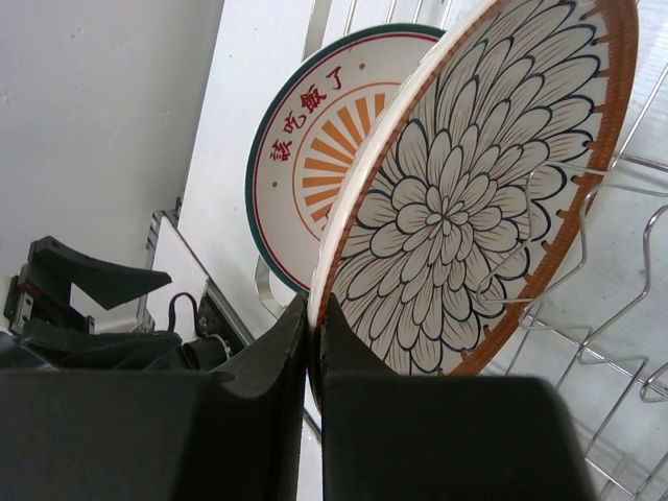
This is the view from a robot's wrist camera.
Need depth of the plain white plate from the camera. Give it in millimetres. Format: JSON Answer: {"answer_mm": null}
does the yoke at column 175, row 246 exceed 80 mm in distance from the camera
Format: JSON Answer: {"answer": null}
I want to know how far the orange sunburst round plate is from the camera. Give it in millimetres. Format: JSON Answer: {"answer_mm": 222}
